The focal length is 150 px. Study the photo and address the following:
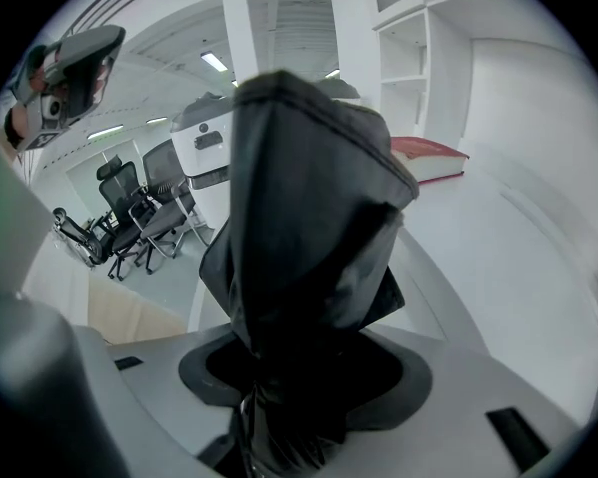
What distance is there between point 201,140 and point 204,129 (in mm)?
62

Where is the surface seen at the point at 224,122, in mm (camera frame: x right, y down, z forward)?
(-402, -632, 659)

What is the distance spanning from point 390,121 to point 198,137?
3.170 feet

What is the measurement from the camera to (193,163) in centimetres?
72.3

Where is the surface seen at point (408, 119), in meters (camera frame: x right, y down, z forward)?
(0.527, -0.588, 0.528)

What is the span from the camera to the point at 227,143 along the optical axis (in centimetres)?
72.3

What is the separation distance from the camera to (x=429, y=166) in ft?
0.586

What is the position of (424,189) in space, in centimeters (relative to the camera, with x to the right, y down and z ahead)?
(19.0, -7.7, 18.5)

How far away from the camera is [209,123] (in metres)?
0.625

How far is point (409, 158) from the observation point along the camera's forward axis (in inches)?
6.46

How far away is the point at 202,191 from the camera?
0.832 meters

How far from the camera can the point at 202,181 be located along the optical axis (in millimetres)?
795

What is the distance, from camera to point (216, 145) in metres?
0.704

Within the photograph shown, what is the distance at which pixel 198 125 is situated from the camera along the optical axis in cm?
60.4
